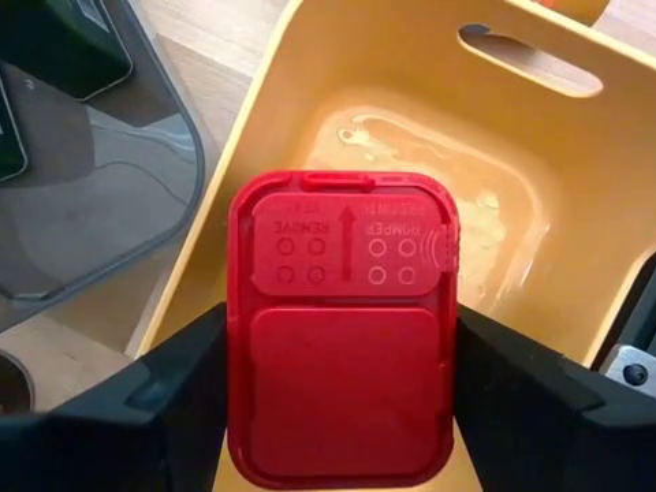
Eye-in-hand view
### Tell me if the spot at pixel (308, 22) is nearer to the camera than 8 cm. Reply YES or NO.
NO.

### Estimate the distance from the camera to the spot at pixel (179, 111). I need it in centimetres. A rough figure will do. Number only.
20

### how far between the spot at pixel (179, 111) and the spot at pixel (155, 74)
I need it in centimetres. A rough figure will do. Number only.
2

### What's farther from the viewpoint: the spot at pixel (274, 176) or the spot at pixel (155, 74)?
spot at pixel (155, 74)

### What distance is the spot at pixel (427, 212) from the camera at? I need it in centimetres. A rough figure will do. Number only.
9

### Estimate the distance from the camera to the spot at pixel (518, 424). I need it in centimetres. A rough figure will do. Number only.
8

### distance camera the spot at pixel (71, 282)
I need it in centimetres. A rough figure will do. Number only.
20

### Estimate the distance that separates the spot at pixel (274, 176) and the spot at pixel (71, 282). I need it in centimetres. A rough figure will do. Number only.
16

